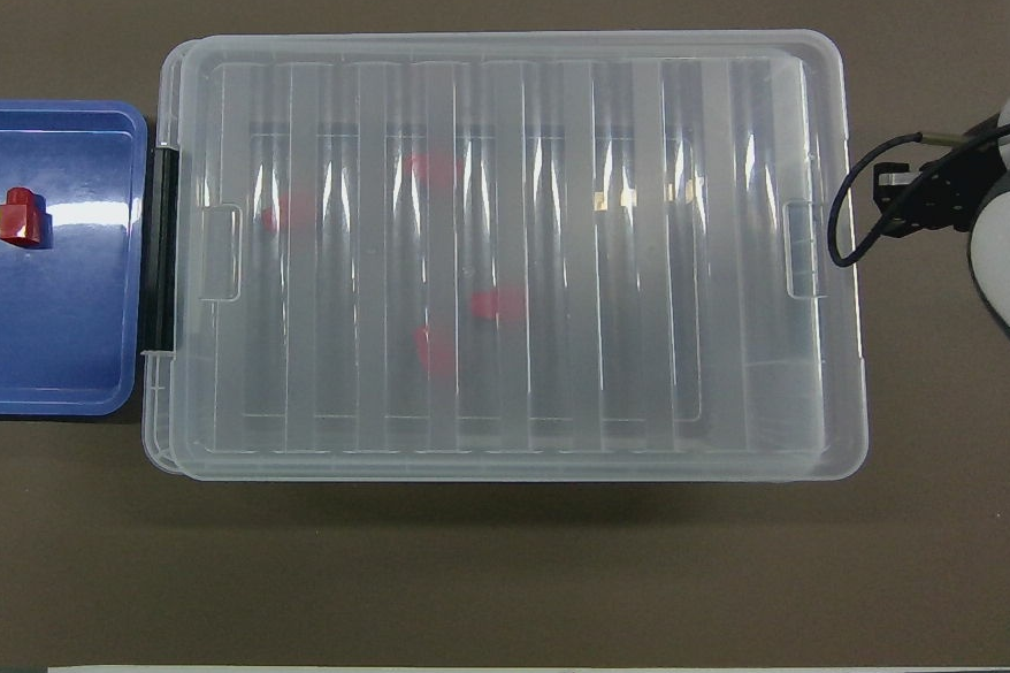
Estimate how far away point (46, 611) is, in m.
0.81
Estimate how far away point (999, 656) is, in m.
0.81
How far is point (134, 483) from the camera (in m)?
0.84
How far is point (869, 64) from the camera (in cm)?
88.4
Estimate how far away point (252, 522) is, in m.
0.83
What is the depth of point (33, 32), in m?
0.89
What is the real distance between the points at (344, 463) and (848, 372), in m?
0.43
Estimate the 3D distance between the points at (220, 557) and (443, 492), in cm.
24.2
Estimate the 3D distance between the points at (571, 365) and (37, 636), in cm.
61.1
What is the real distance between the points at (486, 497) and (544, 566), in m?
0.09
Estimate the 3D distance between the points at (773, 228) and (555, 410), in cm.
24.7
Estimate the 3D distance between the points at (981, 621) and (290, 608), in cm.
71.4
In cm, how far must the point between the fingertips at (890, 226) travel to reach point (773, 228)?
8.8
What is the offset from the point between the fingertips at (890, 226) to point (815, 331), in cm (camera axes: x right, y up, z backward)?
-5.1, -8.9, -2.2
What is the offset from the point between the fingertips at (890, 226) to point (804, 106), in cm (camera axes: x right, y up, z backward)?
-5.1, 10.7, -3.9
